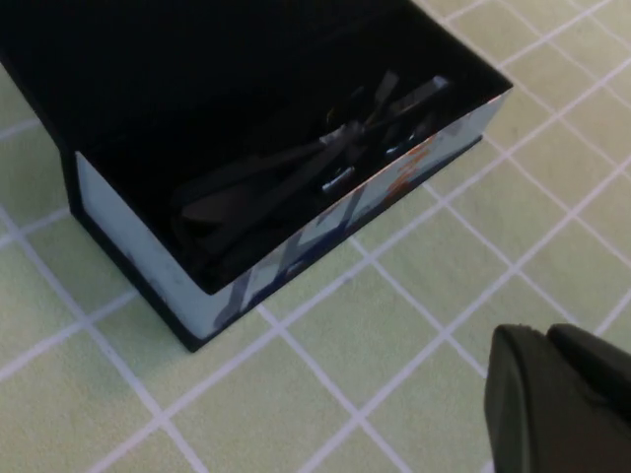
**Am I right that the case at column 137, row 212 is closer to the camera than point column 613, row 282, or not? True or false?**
True.

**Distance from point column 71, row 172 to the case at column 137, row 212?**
About 1.2in.

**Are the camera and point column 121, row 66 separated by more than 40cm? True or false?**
False.

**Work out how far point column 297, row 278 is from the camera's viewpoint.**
8.4in from the camera.

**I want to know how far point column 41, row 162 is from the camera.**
Estimated at 8.9in.

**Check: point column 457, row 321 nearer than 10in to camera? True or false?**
True.

